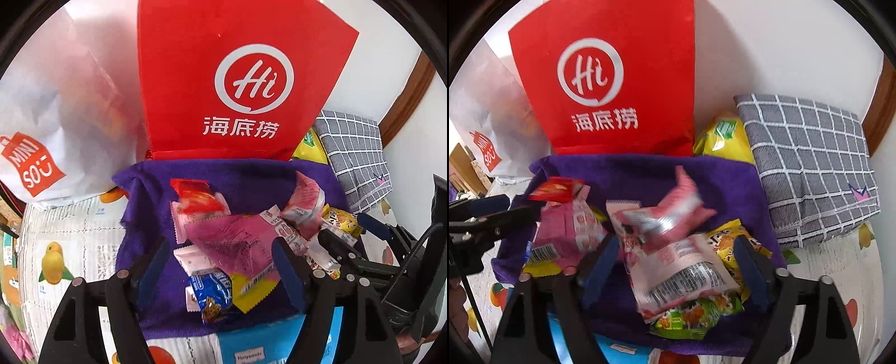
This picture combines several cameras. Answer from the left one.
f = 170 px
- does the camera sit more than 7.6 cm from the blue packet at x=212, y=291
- Yes.
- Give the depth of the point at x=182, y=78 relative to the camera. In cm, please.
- Approximately 12.9 cm.
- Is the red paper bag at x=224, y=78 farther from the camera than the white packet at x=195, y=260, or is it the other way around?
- The white packet.
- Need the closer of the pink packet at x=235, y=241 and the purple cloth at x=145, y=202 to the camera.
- The pink packet.
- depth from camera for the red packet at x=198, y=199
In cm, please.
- Approximately 20.0 cm.
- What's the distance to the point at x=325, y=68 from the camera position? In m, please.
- Approximately 0.126 m.
